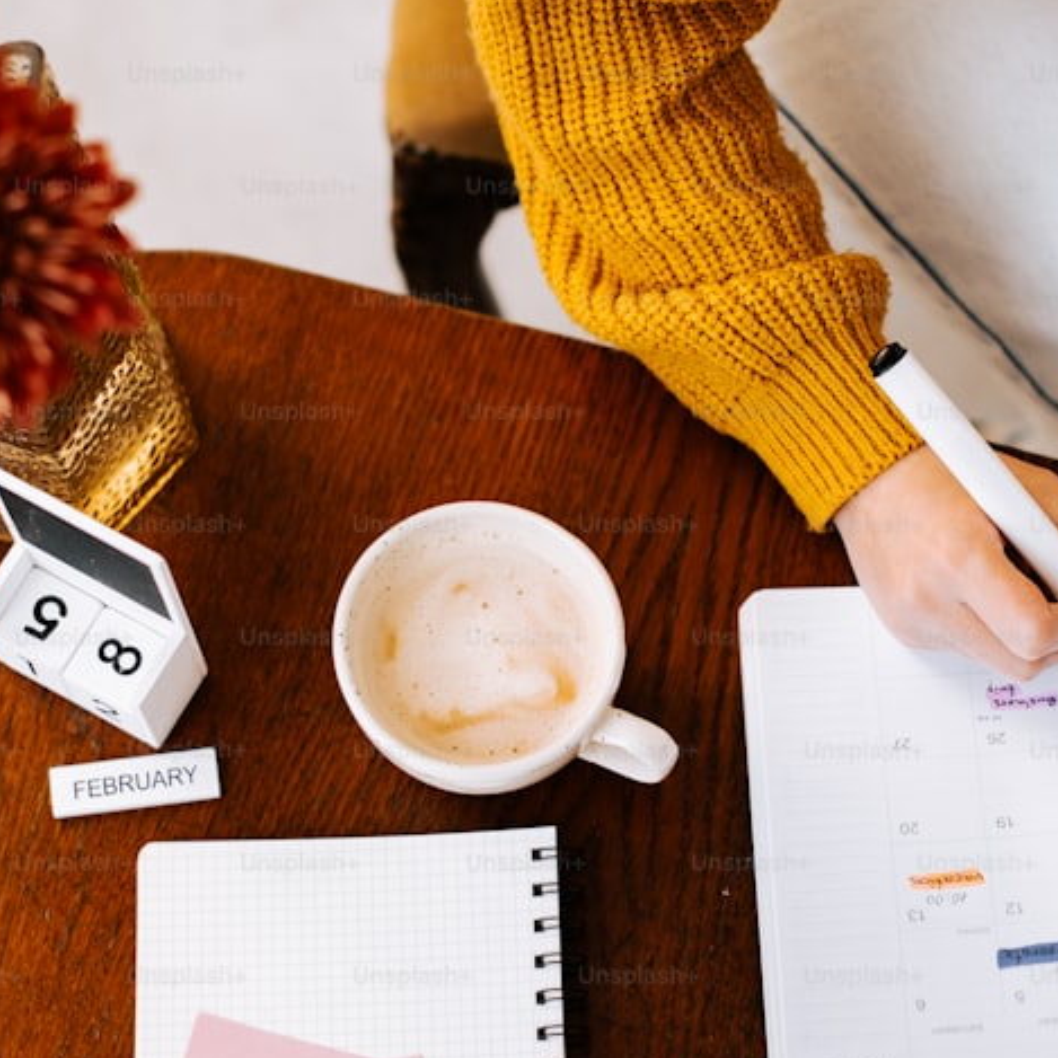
### From this vantage point, how far off is the white date cube calendar at [89, 614]?
690 millimeters

### Estimate the true distance between the spot at [226, 761] and the white coffee cup at [488, 650].
95 millimeters

### From the viewpoint of this shot, is the white coffee cup at [488, 650] under 300 millimeters away?
no

### the depth at the white marker pen at [993, 486]?
670 millimeters

### More than 350 millimeters between the camera and the gold textured vase at [77, 436]?
yes

### Please report the distance between the lens and the spot at [260, 517].
730 millimeters

### Distance from camera to the spot at [935, 977]: does it exceed 900 millimeters?
no

### Need depth of the spot at [226, 761] from the camera.
700 millimeters

